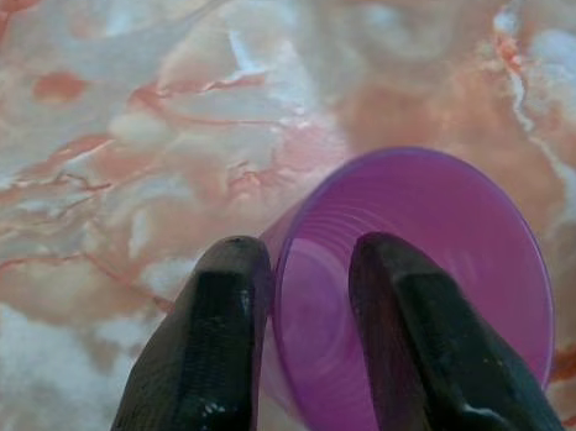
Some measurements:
How far from the camera would you say pixel (482, 95) is (cm)?
23.3cm
Say whether pixel (555, 16) is located less than 35cm from the camera that shot this. True or false?
true
Find the distance between pixel (53, 384) and pixel (130, 266). (Unit: cm)
5.1cm
Along the optical axis, what's the offset from pixel (151, 382) to pixel (53, 384) (cm)?
12.0cm
how far away is pixel (73, 400) from pixel (559, 126)
(Unit: cm)
22.9cm
What distance separates pixel (559, 126) from the camera (cm)?
22.6cm
distance from camera to pixel (130, 266) (cm)?
20.0cm
